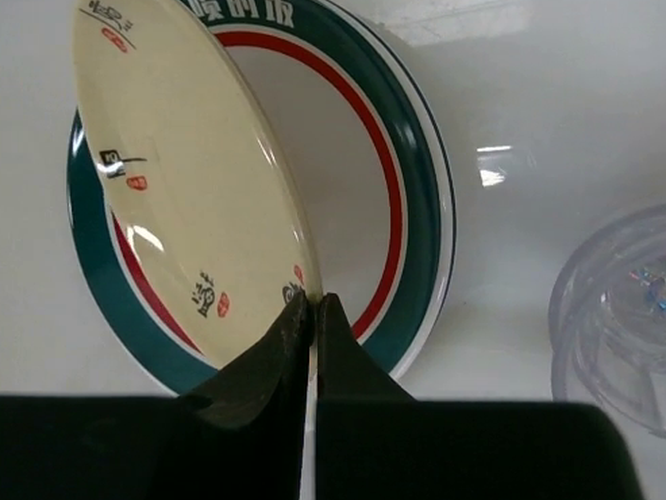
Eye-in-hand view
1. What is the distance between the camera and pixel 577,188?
Estimated at 197 mm.
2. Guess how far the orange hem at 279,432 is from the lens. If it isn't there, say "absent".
absent
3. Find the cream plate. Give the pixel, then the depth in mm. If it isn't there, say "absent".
184,170, 210 mm
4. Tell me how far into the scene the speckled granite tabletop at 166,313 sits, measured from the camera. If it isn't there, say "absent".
absent
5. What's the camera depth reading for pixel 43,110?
Roughly 310 mm.
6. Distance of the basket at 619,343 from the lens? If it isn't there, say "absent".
absent
